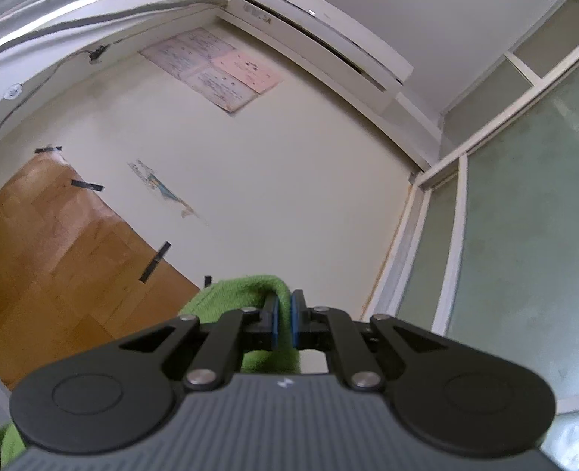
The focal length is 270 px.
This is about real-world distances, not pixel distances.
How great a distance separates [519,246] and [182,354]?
59.4 cm

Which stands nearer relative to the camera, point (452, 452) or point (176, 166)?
point (452, 452)

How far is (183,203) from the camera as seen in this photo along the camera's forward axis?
771 millimetres

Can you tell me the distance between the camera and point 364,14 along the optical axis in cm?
115.8

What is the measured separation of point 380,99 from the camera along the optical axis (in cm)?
103.3

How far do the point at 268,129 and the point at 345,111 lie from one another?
37.6 centimetres

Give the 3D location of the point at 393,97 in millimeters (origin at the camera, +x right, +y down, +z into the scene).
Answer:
(415, -552, 991)

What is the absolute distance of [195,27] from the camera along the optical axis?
40.31 inches

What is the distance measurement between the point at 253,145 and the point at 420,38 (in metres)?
1.113

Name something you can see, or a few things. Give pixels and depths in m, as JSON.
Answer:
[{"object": "cream wall", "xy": [271, 170], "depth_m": 0.895}, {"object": "air conditioner", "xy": [327, 32], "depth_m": 0.929}, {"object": "green garment", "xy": [245, 294], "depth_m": 0.131}]

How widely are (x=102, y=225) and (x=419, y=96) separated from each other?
1557 mm

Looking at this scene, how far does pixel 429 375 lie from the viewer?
0.179ft

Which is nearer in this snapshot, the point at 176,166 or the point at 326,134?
the point at 176,166

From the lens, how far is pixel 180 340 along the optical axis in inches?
2.84

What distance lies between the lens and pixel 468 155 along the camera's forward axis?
767mm

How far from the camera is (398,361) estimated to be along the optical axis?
0.065 metres

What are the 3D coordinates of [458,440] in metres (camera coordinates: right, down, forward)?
(0.031, 0.037, 0.034)
